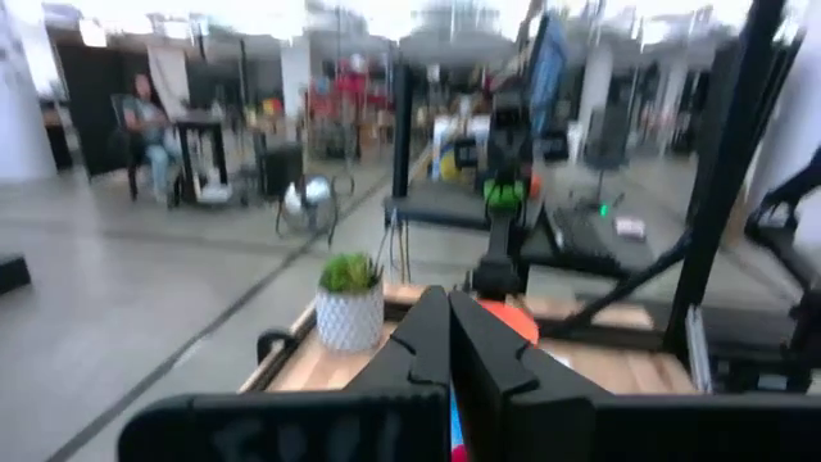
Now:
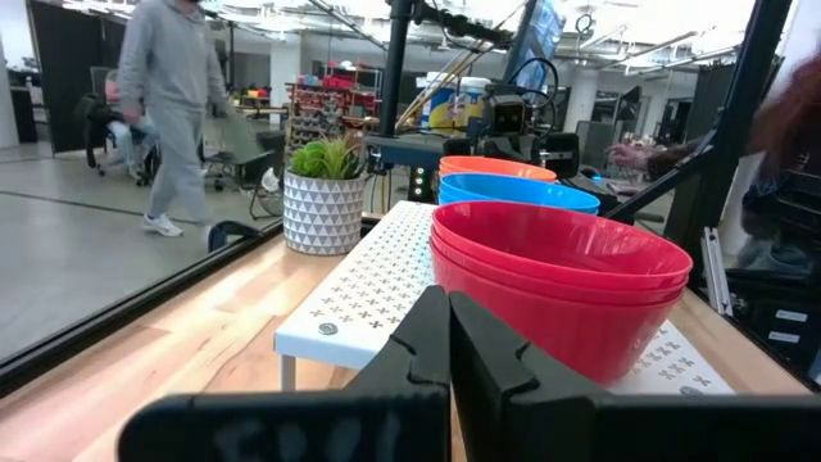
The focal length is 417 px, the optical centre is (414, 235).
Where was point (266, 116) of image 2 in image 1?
[282, 127]
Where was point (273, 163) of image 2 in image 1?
[294, 177]
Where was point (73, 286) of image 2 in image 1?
[127, 322]
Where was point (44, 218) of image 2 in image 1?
[91, 251]
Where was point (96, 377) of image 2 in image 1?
out of view
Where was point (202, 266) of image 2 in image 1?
hidden
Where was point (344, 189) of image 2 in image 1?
[367, 299]
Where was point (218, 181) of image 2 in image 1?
[243, 197]
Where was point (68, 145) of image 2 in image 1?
[100, 167]
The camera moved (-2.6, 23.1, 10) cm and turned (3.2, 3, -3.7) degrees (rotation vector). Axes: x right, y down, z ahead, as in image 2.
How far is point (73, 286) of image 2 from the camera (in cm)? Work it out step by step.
Match in image 1: (127, 322)
Lens distortion: small
Corrected for the turn = (127, 322) rotated by (-3.2, -3, 3.7) degrees = (84, 330)
Disparity in y = 330 - 286 = 44 px
Pixels from centre = 330 - 235 = 95 px
Depth = (focal length * move down - pixels from centre * move ahead) / disparity = (417 * 23.1 - 95 * 10) / 44 = (9632.7 - 950) / 44 = 8682.7 / 44 = 197.3 cm
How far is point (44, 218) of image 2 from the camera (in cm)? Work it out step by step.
Match in image 1: (91, 251)
Lens distortion: small
Corrected for the turn = (91, 251) rotated by (-3.2, -3, 3.7) degrees = (53, 253)
Disparity in y = 253 - 218 = 35 px
Pixels from centre = 253 - 235 = 18 px
Depth = (focal length * move down - pixels from centre * move ahead) / disparity = (417 * 23.1 - 18 * 10) / 35 = (9632.7 - 180) / 35 = 9452.7 / 35 = 270.1 cm
